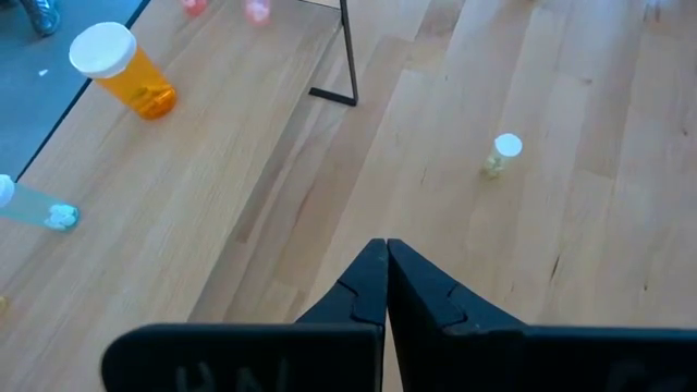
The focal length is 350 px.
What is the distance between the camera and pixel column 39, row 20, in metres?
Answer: Maybe 1.74m.
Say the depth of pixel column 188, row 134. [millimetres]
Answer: The depth is 300mm.
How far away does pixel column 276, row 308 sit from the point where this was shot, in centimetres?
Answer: I'd say 38cm.
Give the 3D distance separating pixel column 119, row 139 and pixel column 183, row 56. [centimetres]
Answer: The distance is about 10cm.
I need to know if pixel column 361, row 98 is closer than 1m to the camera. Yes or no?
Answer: yes
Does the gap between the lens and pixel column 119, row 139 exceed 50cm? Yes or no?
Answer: no
